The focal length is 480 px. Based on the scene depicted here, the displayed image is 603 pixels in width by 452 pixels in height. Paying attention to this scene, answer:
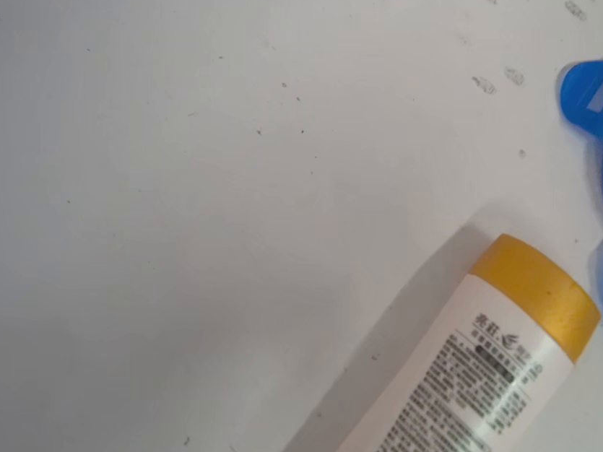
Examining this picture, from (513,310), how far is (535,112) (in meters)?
0.079

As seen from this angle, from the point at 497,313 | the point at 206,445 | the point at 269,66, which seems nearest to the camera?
the point at 497,313

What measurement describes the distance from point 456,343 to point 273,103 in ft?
0.341

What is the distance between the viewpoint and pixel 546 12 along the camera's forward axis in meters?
0.181

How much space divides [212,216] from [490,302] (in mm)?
99

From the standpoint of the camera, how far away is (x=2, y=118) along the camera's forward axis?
0.195 metres

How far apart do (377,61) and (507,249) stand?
84 mm

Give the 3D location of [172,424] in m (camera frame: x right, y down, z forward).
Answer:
(-0.039, 0.060, 0.169)

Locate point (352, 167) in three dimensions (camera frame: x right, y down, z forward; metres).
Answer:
(0.020, -0.020, 0.178)

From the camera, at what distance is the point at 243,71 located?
189mm

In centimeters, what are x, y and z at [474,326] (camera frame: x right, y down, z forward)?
(5.3, 2.9, 14.3)

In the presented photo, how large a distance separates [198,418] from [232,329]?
27 millimetres

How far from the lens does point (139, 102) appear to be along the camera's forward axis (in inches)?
7.53

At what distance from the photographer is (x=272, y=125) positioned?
18.4 cm

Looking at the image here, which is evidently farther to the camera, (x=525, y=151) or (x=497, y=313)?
(x=525, y=151)

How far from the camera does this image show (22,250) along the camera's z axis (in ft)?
0.607

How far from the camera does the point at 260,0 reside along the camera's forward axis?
0.637ft

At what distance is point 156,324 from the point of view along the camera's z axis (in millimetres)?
175

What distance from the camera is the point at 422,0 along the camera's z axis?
18.7 cm

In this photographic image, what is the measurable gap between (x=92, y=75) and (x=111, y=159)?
33 mm

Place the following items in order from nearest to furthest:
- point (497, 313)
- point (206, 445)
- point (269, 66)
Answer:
1. point (497, 313)
2. point (206, 445)
3. point (269, 66)

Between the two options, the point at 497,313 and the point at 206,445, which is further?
the point at 206,445
